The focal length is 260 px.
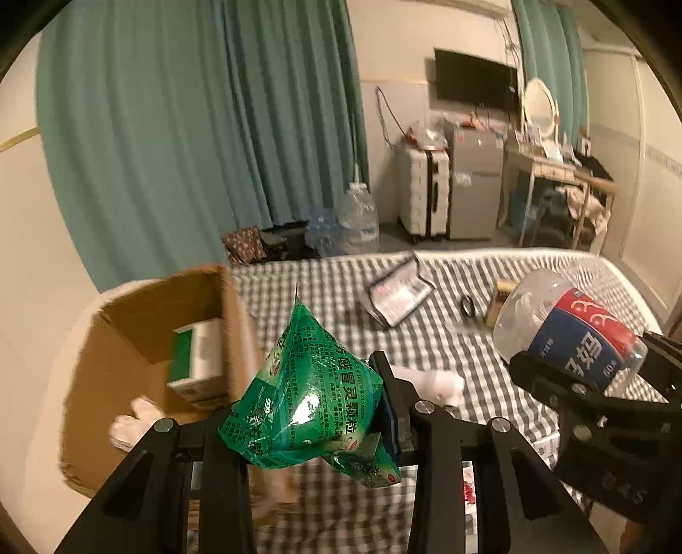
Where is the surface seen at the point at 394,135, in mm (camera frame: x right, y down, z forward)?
(451, -1121, 1597)

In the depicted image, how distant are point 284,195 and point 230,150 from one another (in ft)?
1.934

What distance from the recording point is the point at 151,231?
79.9cm

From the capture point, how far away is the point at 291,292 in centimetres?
44.4

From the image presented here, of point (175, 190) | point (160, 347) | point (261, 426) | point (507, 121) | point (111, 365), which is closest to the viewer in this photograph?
point (261, 426)

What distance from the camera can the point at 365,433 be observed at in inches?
3.14

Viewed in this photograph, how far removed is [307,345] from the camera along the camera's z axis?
0.279 ft

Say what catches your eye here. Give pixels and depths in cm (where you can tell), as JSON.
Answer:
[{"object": "black ring", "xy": [468, 306]}, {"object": "white glove", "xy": [132, 424], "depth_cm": 22.5}, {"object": "green foil sachet", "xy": [307, 384], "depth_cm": 7.5}, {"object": "green-and-white carton", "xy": [196, 358], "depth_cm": 27.3}, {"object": "white plug adapter", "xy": [435, 382], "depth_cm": 26.8}, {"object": "dark packet", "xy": [397, 294], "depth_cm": 38.6}]

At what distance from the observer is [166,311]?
12.01 inches

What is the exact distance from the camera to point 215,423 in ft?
0.235

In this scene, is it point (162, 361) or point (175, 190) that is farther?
point (175, 190)

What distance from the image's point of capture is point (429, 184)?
1437mm

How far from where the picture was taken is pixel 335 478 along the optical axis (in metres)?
0.226

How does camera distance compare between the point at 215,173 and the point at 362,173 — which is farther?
the point at 362,173

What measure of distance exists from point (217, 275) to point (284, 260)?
132.3cm

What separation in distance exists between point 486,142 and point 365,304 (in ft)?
5.219

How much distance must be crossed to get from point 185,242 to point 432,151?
142.7cm

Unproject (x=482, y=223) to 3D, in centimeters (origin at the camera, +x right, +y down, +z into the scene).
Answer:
(106.3, -48.0, 157.8)
